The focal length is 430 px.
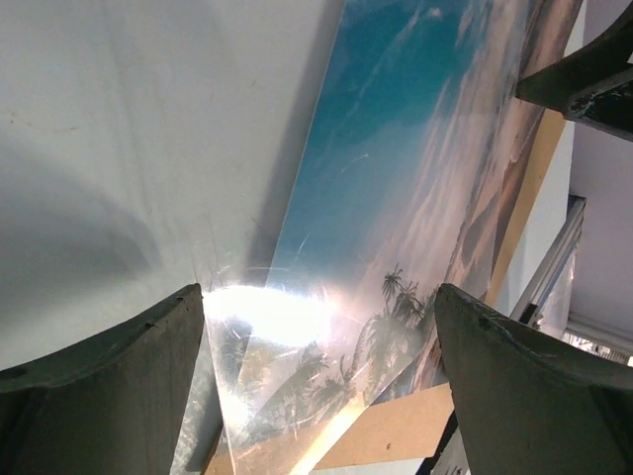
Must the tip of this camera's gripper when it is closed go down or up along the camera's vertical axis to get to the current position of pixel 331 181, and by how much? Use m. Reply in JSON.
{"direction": "up", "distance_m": 0.046}

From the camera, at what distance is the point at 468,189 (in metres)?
0.319

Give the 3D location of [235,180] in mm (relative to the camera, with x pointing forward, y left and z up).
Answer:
(166, 31, 22)

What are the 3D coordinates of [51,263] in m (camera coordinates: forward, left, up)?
(0.126, 0.078, -0.008)

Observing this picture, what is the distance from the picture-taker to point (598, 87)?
0.844 feet

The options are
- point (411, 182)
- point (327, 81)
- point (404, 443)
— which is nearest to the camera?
point (327, 81)

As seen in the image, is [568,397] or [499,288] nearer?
[568,397]

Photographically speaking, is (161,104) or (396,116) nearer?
(161,104)

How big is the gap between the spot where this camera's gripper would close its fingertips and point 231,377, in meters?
0.070

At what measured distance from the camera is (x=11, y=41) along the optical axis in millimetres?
106

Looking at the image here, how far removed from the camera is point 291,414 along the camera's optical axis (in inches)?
8.94

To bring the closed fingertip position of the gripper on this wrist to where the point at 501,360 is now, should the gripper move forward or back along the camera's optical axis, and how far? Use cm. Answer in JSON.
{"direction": "back", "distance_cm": 5.7}

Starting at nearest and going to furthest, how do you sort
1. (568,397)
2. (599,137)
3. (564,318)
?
(568,397), (599,137), (564,318)

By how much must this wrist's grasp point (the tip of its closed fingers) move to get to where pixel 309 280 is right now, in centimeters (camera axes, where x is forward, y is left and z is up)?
(6.0, 0.5, -0.2)

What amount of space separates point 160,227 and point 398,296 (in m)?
0.176

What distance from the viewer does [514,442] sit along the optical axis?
86 millimetres

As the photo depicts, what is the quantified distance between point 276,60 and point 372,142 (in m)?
0.072

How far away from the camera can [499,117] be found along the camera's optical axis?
33.1cm

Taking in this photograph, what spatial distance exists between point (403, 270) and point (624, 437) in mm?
221

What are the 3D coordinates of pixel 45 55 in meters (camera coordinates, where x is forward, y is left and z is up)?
(0.112, 0.071, 0.047)

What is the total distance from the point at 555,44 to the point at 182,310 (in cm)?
41.0

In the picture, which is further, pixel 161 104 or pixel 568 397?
pixel 161 104

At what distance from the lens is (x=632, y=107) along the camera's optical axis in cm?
26.1

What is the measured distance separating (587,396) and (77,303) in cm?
13.6

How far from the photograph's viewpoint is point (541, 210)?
1.604ft

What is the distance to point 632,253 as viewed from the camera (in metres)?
0.667

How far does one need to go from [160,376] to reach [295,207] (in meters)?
0.101
